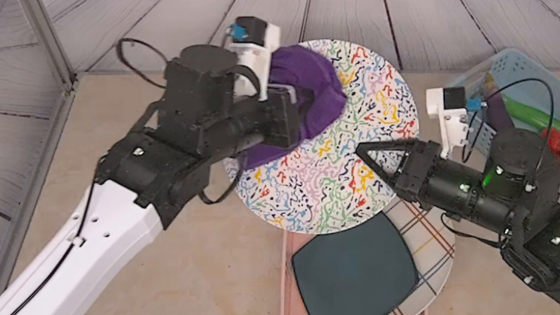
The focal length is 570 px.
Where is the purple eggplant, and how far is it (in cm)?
(496, 113), 114.2 cm
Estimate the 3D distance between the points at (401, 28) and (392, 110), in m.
0.526
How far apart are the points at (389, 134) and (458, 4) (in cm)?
54.8
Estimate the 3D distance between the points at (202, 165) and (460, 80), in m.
0.718
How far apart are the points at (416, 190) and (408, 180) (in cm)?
1.8
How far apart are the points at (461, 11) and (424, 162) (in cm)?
62.2
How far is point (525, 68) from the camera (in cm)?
116.7
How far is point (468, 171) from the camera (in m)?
0.633
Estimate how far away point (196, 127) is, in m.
0.538
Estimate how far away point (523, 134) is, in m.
0.572
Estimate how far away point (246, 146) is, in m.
0.610
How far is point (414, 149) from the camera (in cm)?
65.7
